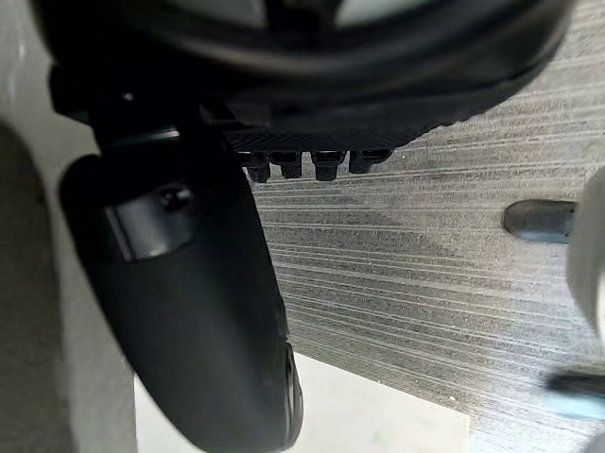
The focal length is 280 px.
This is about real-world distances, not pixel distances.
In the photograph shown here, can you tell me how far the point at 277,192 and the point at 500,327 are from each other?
59.0 cm

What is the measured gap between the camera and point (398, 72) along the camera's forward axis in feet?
0.146

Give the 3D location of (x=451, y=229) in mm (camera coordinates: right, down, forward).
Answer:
(287, -5, 562)

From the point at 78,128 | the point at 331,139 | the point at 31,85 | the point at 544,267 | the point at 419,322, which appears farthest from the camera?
the point at 419,322

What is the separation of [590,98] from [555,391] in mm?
494

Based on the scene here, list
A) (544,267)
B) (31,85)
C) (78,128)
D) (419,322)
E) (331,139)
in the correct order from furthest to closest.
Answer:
(419,322) → (544,267) → (31,85) → (78,128) → (331,139)

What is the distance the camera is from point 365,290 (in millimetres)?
673

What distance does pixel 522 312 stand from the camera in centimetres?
51.2

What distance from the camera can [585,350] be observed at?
0.466 m

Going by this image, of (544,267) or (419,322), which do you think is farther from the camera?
(419,322)

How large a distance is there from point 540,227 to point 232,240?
1.907 feet

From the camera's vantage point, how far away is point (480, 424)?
22.17 inches

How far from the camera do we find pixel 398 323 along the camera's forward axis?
637mm

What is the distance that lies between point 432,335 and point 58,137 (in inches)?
26.24

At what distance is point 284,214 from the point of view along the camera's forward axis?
785 mm

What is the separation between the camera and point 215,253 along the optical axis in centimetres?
4.4

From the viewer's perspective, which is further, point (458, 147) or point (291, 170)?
point (458, 147)

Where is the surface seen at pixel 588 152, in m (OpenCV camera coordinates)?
(0.447, -0.127, 0.440)

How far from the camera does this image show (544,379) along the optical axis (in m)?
0.501

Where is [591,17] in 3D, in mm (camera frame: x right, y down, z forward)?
(446, -337, 418)

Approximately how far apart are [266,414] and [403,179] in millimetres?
606

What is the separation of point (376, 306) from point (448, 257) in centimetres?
19.6

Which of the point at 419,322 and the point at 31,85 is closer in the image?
the point at 31,85
